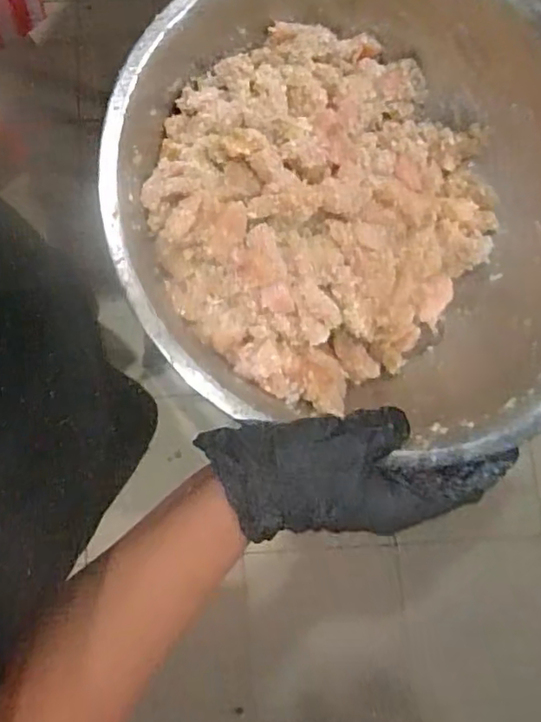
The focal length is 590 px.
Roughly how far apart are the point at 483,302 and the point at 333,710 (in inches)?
39.33

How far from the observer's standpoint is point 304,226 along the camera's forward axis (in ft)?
1.42

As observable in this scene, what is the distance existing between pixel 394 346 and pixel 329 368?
0.07 m

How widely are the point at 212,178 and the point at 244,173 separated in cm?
2.3

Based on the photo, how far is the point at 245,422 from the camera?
368 millimetres

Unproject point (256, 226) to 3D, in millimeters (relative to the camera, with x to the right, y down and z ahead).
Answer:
(-11, -96, 404)

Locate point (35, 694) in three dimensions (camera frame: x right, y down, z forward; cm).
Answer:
(-11.0, 14.7, 29.3)

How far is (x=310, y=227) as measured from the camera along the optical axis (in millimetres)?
433

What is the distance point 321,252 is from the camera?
42.9 cm

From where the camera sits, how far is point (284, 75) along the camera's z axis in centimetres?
42.0

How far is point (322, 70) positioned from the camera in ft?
1.38

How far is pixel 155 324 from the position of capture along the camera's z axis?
0.35 m

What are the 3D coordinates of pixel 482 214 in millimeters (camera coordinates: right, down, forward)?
(161, -121, 488)

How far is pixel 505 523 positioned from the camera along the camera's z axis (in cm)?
146.9

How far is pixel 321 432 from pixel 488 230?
0.792ft

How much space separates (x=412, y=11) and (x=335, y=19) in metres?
0.06

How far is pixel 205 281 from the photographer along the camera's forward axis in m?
0.41

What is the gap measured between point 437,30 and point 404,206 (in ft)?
0.47
